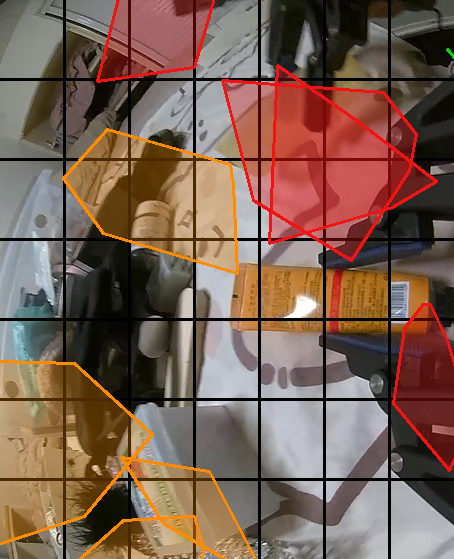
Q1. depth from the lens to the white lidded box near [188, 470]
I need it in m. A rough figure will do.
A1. 0.12 m

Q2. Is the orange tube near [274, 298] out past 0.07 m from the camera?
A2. yes

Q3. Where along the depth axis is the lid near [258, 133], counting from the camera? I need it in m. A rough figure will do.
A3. 0.14 m

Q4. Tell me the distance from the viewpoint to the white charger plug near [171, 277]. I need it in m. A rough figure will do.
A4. 0.25 m

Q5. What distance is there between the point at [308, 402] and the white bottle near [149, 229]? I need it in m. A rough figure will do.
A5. 0.26 m

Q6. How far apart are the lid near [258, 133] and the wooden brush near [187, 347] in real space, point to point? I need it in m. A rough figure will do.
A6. 0.17 m

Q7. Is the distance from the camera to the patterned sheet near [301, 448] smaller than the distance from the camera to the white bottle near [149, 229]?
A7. yes

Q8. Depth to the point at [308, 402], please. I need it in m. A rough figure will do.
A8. 0.13 m

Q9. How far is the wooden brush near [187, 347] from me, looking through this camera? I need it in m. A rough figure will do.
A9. 0.22 m

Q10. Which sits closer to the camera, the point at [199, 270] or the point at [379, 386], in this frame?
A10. the point at [379, 386]

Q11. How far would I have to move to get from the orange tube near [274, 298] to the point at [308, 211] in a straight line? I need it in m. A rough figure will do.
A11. 0.08 m

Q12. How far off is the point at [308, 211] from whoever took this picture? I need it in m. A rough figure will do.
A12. 0.17 m

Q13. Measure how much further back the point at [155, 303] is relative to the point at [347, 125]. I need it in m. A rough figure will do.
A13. 0.10 m

